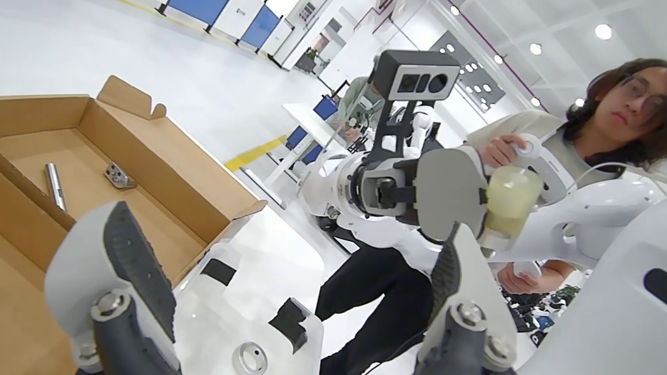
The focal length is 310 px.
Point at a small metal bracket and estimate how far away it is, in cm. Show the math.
Location: (117, 178)
Endpoints: (107, 168), (130, 189)
Size in the image = √((130 - 107)² + (189 - 168)²) = 31 px
Real size ≈ 5.0 cm
Depth = focal length × real size / size in the image = 310 × 5.0 / 31 = 50.0 cm
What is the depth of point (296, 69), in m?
6.07
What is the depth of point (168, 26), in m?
3.55
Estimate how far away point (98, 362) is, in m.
0.08
